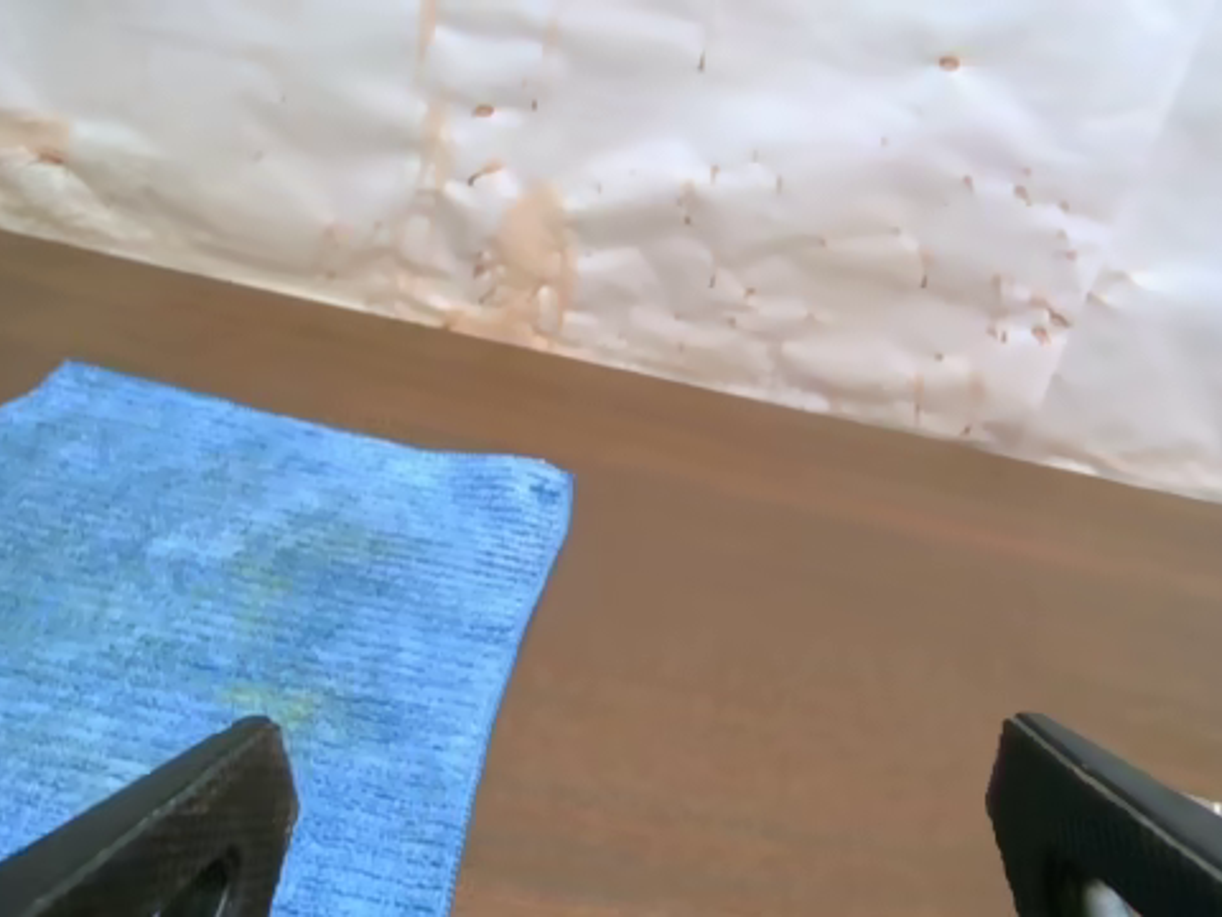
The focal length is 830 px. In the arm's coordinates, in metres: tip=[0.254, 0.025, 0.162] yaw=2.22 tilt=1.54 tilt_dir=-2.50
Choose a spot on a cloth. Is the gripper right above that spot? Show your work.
Cloth: at (133, 612)
Spot straight below the gripper: below the image
Offset right in the image ≈ -0.171 m
Offset up in the image ≈ 0.172 m
Image right, in the arm's axes = (cos(yaw), sin(yaw)) = (cos(2.22), sin(2.22)) = (-0.605, 0.797)
Image up, in the arm's axes = (-sin(yaw), cos(yaw)) = (-0.797, -0.605)
Move = offset right * image right + offset up * image up = -0.171 * (-0.605, 0.797) + 0.172 * (-0.797, -0.605) = (-0.034, -0.240) m
Target = tip + move = (0.254, 0.025) + (-0.034, -0.240) = (0.220, -0.215) m
Distance to move = sqrt((-0.034)^2 + (-0.240)^2) = 0.242 m
Lined up (within 0.02 m)? 0.242 >= 0.02, so no
